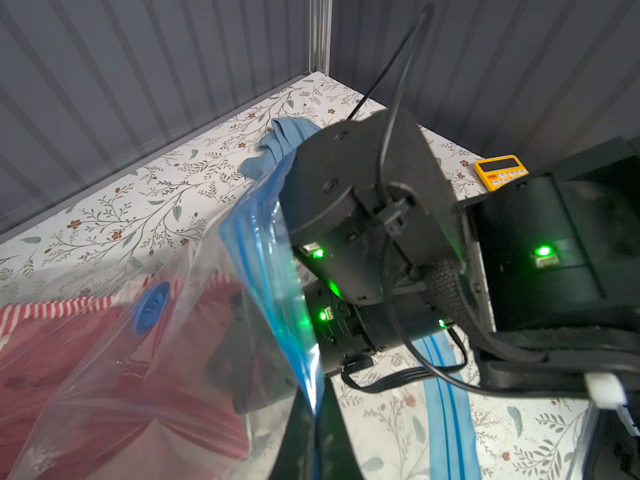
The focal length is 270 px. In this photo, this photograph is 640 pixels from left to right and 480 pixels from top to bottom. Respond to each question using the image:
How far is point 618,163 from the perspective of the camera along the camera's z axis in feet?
0.351

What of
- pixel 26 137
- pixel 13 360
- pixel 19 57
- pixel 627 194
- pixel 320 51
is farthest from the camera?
pixel 320 51

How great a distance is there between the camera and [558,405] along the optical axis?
1.022ft

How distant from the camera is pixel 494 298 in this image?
121mm

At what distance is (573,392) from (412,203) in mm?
87

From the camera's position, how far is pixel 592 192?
0.112 m

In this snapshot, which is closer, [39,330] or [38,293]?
[39,330]

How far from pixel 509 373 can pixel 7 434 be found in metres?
0.406

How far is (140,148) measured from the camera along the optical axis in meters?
0.508

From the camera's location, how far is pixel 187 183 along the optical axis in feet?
1.528

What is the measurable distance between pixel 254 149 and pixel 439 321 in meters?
0.471

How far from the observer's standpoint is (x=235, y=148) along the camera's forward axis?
51.8 cm

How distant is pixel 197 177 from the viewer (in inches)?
18.67

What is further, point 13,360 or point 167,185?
point 167,185

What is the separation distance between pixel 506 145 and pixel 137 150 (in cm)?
71.0

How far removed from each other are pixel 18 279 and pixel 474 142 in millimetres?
804

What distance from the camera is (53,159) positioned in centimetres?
42.1

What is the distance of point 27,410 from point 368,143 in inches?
15.34

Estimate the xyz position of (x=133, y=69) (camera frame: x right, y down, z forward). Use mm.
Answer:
(-308, -263, 434)

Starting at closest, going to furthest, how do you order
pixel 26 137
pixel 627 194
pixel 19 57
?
pixel 627 194 < pixel 19 57 < pixel 26 137

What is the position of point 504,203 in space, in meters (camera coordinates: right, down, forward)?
(0.090, -0.017, 0.133)

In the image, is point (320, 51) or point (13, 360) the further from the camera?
point (320, 51)

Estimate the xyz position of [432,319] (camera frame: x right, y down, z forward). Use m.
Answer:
(0.056, 0.037, 0.136)
